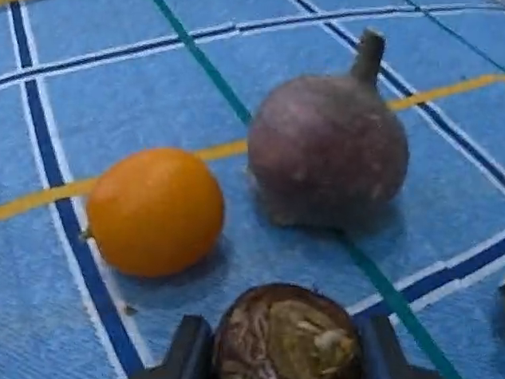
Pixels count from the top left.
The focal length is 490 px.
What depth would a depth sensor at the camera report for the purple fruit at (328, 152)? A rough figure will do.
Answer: about 13 cm
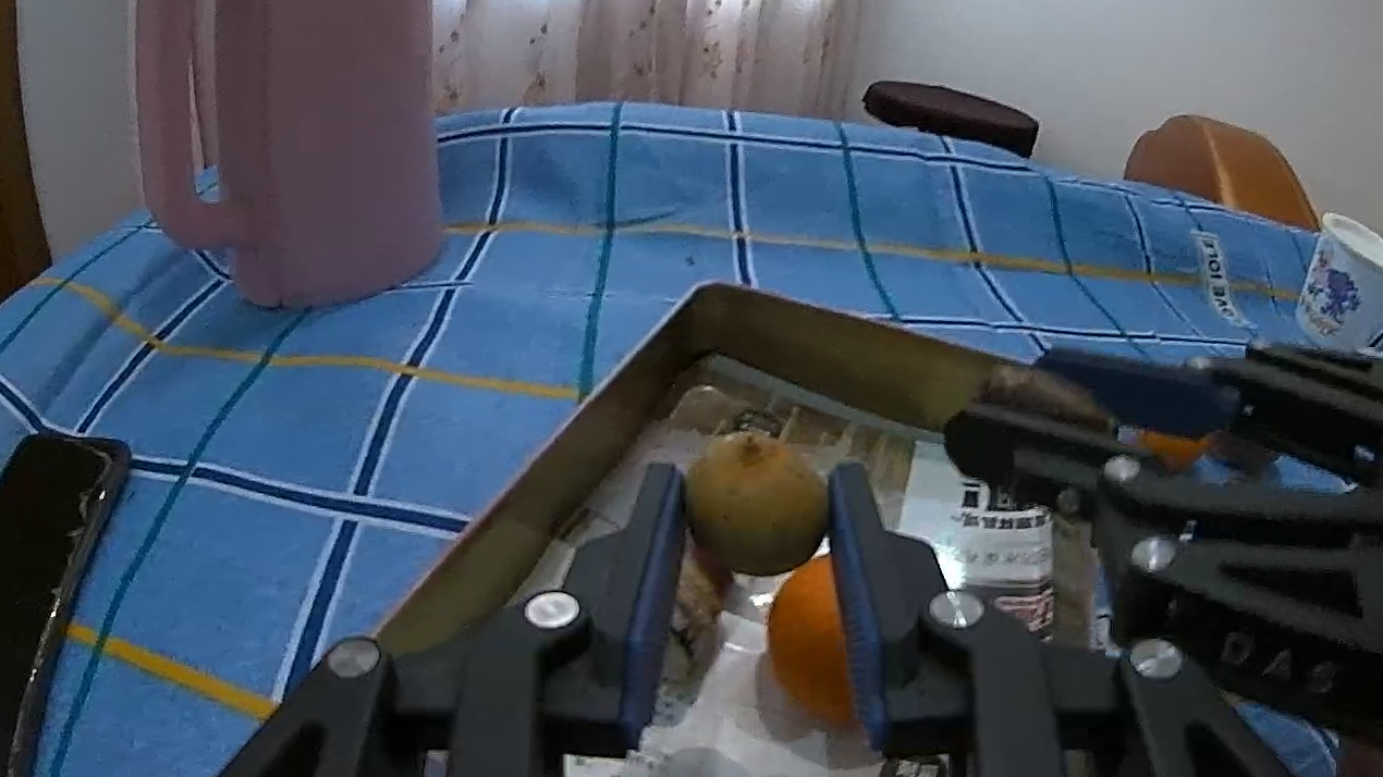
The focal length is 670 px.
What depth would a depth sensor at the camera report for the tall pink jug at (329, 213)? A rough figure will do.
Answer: about 28 cm
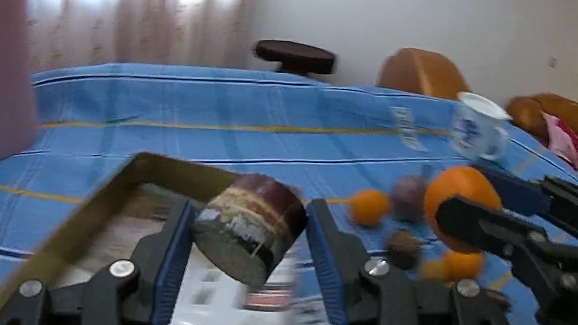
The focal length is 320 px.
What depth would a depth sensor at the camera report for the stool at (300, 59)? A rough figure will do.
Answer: about 210 cm
